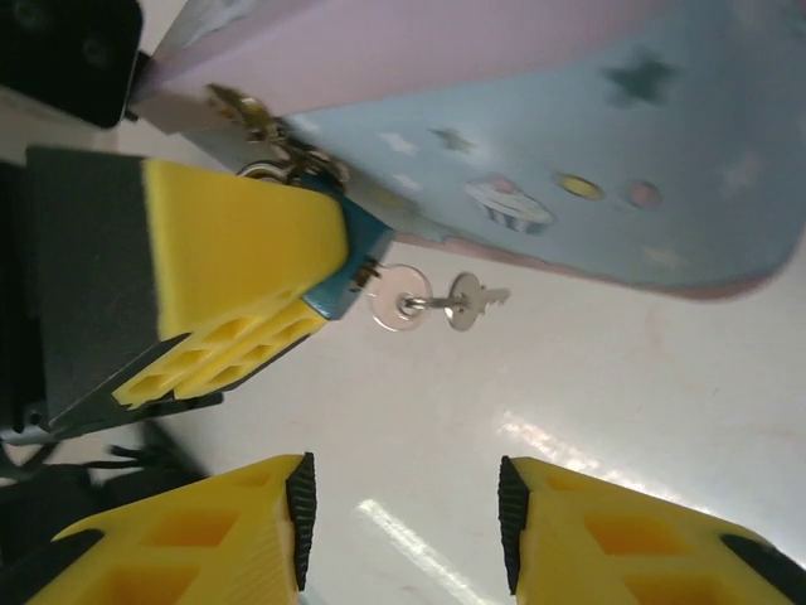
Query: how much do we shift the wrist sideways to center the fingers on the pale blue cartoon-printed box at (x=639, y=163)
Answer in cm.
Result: Right by 2.8 centimetres.
